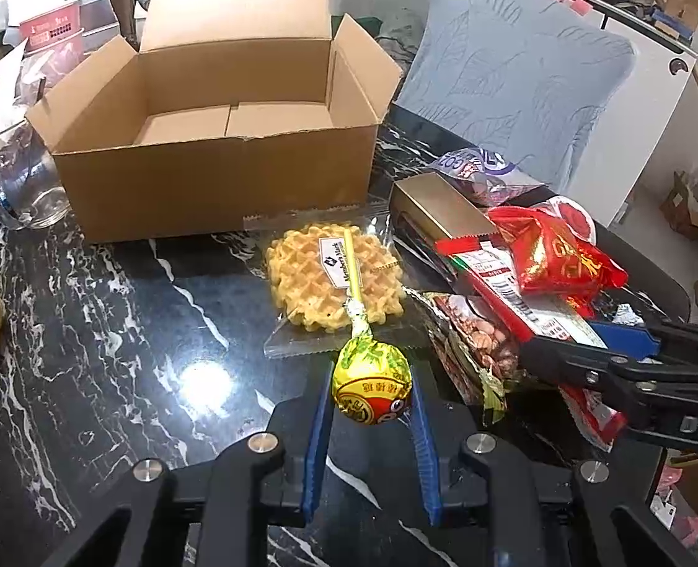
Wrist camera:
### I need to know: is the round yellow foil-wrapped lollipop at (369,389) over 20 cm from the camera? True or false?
false

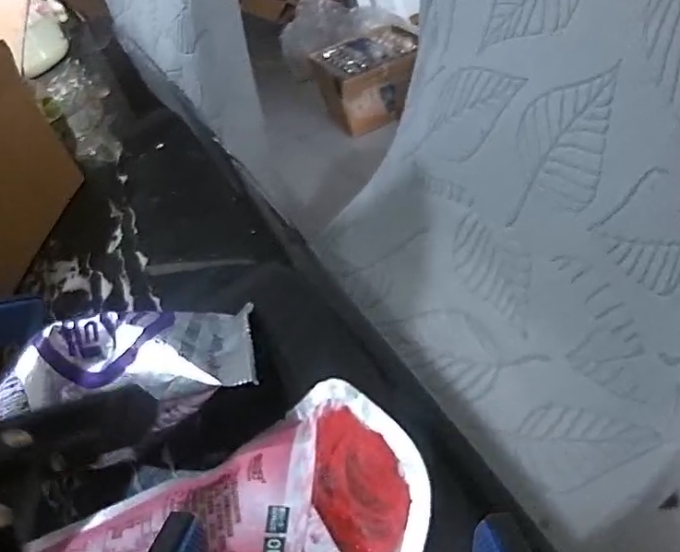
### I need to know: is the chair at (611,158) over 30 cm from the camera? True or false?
true

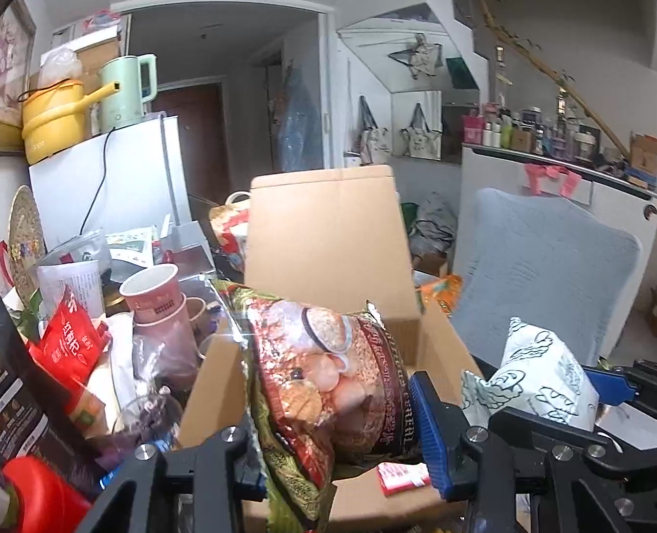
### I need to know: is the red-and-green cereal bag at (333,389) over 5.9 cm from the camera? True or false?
true

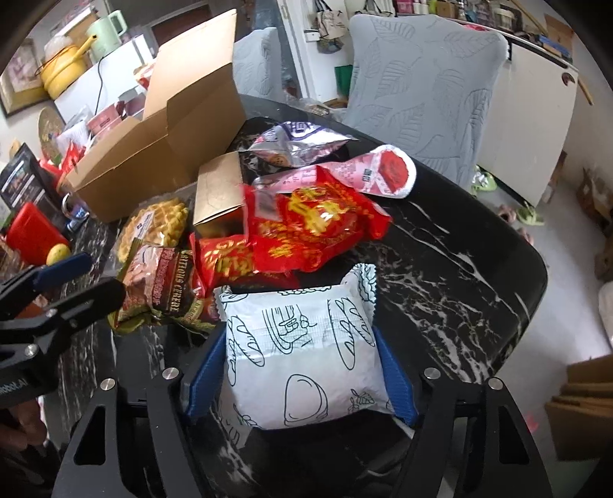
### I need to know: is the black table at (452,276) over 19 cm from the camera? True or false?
false

